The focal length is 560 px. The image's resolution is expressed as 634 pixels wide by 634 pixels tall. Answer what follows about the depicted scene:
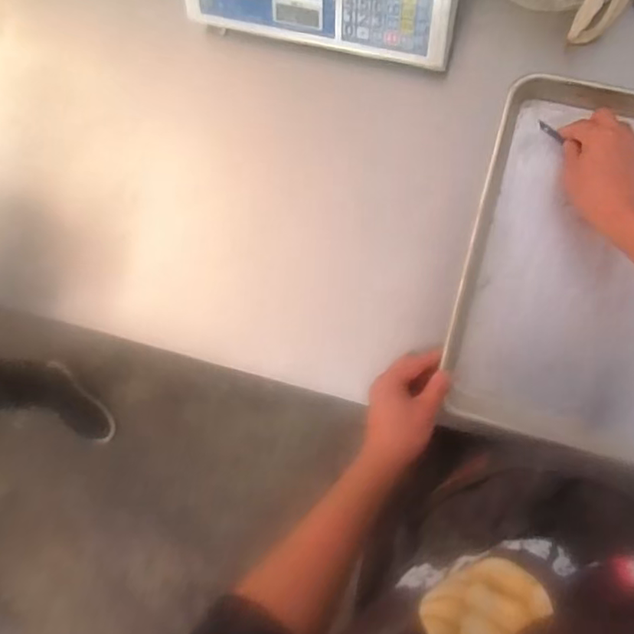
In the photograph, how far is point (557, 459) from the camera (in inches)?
20.21

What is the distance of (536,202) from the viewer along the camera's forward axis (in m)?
0.62

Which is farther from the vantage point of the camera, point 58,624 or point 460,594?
point 58,624

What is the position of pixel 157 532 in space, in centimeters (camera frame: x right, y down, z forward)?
(-43.0, 59.8, 176.2)

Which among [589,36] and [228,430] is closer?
[589,36]

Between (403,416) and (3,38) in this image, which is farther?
(3,38)

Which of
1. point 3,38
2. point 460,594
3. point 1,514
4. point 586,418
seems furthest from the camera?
point 1,514

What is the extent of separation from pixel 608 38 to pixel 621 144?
0.27 metres

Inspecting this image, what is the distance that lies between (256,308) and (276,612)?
0.56 m

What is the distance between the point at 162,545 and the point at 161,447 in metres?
0.28

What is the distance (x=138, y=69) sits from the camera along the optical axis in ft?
2.72

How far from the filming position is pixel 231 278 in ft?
3.18

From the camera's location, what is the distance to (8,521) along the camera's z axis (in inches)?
72.41

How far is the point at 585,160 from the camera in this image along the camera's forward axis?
0.52 m

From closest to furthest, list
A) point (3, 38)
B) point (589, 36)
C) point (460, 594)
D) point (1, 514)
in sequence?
point (460, 594) → point (589, 36) → point (3, 38) → point (1, 514)

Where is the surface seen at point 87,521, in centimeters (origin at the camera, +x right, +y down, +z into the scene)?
(-62.6, 56.6, 179.5)

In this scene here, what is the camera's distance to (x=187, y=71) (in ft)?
2.65

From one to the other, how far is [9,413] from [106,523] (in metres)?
0.41

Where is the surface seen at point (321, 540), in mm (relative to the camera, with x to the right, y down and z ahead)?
(9, 188, 508)

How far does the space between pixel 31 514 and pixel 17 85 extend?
1.35 m

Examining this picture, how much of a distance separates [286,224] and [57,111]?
1.248 feet

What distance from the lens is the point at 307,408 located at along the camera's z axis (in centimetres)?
163.4

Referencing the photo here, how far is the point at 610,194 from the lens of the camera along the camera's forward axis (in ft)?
1.62
